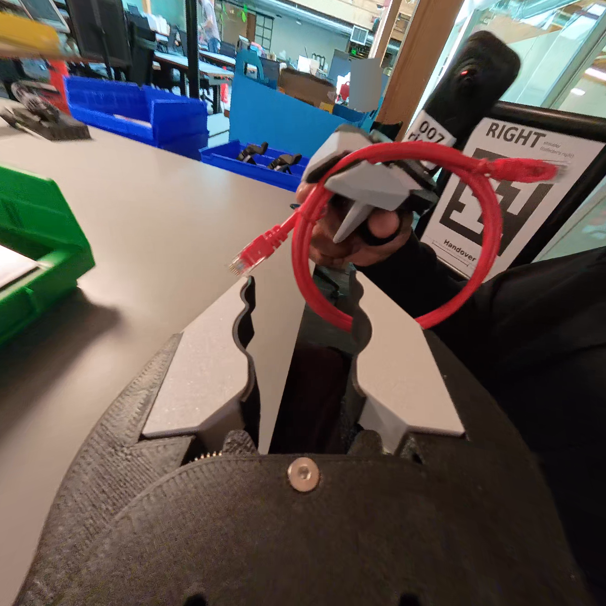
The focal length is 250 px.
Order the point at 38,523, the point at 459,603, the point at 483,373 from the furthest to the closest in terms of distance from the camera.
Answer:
the point at 483,373 > the point at 38,523 > the point at 459,603

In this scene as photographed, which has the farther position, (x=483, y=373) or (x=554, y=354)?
(x=483, y=373)

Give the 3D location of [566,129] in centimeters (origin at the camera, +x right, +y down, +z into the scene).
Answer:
(38.9, -25.6, 37.5)

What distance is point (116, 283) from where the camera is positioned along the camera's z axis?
0.27 m

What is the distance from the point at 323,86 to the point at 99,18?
1534mm

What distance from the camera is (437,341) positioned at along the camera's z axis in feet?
0.28

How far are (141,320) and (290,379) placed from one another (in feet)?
0.51

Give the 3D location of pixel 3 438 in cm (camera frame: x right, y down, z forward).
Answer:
(-18.9, 8.6, 16.1)

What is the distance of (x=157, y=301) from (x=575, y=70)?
3.26 meters

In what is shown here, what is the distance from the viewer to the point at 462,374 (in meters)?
0.07

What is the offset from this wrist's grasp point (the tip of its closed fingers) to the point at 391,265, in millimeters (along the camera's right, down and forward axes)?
(106, -29, 152)

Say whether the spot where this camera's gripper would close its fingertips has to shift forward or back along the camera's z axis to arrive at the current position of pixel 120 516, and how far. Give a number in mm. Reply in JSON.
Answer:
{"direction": "back", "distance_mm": 107}

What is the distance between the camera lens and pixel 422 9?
43.53 inches

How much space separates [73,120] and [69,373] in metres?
0.57

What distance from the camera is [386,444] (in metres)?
0.07

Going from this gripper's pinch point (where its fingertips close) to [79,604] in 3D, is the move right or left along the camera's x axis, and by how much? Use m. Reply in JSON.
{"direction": "left", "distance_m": 0.033}

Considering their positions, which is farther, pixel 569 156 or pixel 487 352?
pixel 569 156

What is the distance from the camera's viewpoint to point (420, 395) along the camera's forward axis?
6.9 cm

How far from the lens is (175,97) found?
0.79 metres

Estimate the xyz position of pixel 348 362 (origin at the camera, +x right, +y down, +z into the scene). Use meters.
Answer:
(0.051, 0.067, 0.286)

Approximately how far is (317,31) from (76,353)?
262.32 inches

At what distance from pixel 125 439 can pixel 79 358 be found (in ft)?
0.67

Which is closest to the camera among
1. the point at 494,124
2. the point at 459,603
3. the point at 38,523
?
the point at 459,603

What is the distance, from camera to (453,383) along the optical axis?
2.83 inches

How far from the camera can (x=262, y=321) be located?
0.28m

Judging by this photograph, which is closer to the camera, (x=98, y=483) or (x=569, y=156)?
(x=98, y=483)

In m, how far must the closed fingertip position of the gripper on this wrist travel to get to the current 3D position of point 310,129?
0.72
